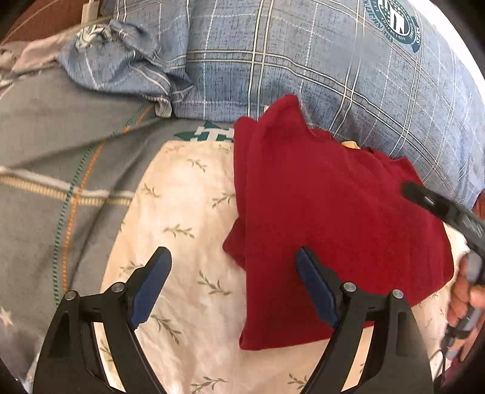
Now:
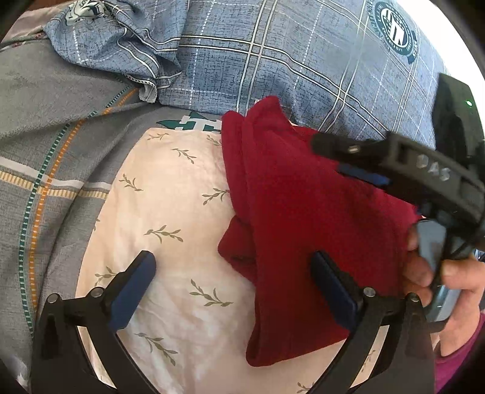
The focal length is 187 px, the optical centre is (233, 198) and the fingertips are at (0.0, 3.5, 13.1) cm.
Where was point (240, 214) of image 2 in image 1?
[242, 216]
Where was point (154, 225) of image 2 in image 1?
[169, 225]
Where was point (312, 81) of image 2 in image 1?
[316, 82]
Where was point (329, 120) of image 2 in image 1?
[338, 119]
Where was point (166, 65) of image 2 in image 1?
[177, 81]
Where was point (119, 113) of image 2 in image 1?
[138, 130]
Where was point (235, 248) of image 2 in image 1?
[237, 245]
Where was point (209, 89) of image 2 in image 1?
[220, 100]
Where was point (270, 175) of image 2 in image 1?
[270, 180]
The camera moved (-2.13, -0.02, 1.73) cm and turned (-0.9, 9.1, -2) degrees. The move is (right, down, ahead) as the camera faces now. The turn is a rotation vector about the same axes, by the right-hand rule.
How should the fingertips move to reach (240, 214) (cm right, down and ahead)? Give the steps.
Same point in image 1: (242, 216)
Lens distortion: small
Corrected for the turn = (242, 216) rotated by (0.9, -9.1, 2) degrees = (212, 213)
Disparity in x = 212 - 240 = -28 px
Pixels from centre = 212 - 233 = -21 px
Depth = (focal length * move right - pixels from centre * move ahead) / disparity = (187 * (-2.13) - (-21) * 1.73) / (-28) = (-398.31 - (-36.33)) / (-28) = -361.98 / (-28) = 12.9 cm
Right of the camera = (x - centre x) * depth / focal length = (240 - 233) * 12.9 / 187 = 0.5 cm
Down from the camera = (y - centre y) * depth / focal length = (214 - 198) * 12.9 / 187 = 1.1 cm
Offset = (right, down, depth) - fingertips = (0.5, 1.1, 12.9) - (0.0, 3.5, 13.1) = (0.5, -2.4, -0.2) cm
Is that point where the fingertips would close? no
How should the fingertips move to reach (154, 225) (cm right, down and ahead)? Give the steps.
Same point in image 1: (169, 225)
Lens distortion: too large to triangulate
Depth by eye ≈ 12.1 cm
Right of the camera ≈ -5.5 cm
Down from the camera ≈ 1.9 cm
Offset = (right, down, depth) - fingertips = (-5.5, 1.9, 12.1) - (0.0, 3.5, 13.1) = (-5.5, -1.6, -1.0) cm
Is that point where the fingertips would close? no
